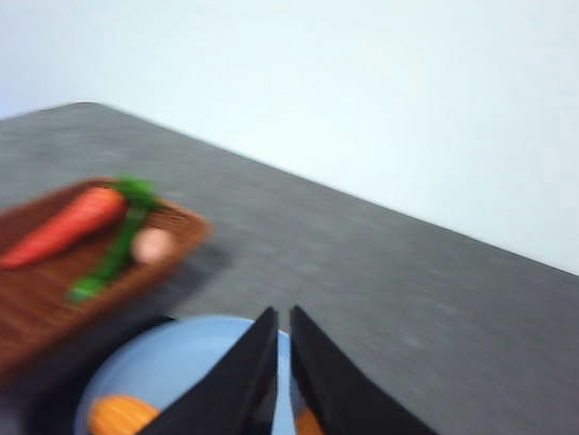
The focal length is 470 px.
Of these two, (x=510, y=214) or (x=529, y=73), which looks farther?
(x=510, y=214)

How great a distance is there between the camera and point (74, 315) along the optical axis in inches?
16.10

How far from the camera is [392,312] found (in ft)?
1.804

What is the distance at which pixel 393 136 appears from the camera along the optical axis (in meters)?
0.709

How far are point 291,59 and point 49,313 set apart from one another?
0.499 meters

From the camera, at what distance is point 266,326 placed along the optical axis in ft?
0.352

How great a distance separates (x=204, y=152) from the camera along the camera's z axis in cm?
87.4

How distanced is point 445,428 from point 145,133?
73.1cm

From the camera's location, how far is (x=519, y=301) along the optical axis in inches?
23.48

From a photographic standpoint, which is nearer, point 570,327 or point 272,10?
point 570,327

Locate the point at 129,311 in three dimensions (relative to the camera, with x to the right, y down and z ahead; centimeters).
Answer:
(-16.9, 9.9, 50.3)

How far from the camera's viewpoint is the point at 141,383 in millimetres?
412

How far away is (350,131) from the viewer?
0.742 meters

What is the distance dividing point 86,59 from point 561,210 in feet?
2.932

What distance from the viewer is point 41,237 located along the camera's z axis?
55.2cm

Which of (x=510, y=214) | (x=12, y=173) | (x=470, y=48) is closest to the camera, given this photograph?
(x=470, y=48)

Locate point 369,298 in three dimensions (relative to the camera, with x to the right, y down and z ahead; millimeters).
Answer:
(94, 96, 566)

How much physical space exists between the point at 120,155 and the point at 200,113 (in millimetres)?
163

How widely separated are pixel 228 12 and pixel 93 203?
1.294 ft

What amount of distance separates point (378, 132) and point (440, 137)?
0.090 m

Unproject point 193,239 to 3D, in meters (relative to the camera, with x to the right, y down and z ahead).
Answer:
(-0.107, 0.025, 0.533)

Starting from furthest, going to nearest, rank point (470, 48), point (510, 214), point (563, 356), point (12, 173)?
point (12, 173) → point (510, 214) → point (470, 48) → point (563, 356)
